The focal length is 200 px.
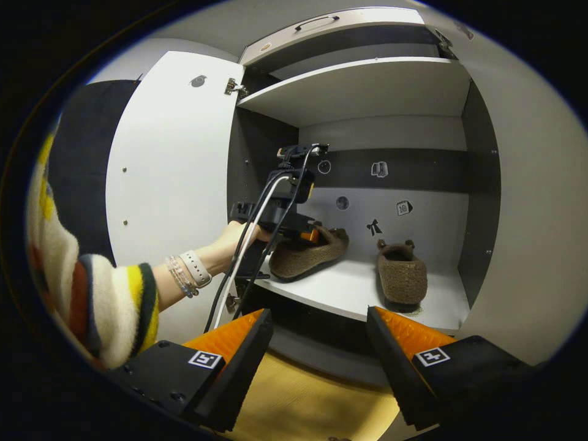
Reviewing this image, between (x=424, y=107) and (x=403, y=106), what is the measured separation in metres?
0.053

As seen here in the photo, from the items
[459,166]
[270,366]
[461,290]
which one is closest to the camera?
[461,290]

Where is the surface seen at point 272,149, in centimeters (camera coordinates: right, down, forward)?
(-6.5, -22.9, 52.6)

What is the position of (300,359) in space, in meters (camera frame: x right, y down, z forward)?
(0.002, 0.342, 0.322)

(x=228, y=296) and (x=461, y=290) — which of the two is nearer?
(x=461, y=290)

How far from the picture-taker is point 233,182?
0.438 meters

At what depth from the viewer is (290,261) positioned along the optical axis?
377 millimetres

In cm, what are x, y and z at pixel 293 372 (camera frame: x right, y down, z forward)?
(-1.9, 46.0, 37.0)

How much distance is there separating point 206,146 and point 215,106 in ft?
0.391

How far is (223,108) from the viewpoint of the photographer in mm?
372

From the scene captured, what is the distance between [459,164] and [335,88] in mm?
348

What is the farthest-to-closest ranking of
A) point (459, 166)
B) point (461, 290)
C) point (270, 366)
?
point (270, 366) → point (459, 166) → point (461, 290)

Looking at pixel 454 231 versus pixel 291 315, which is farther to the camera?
pixel 291 315

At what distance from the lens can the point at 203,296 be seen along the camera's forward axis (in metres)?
0.378

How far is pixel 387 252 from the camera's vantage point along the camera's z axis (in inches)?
12.96

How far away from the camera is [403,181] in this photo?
1.375 feet

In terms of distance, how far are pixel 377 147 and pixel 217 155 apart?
1.299ft

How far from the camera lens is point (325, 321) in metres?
0.466

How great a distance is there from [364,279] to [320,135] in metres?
0.482

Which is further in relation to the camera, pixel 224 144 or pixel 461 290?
pixel 224 144

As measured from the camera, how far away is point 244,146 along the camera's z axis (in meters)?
0.448

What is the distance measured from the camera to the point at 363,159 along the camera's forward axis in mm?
479

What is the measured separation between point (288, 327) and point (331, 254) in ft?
0.851
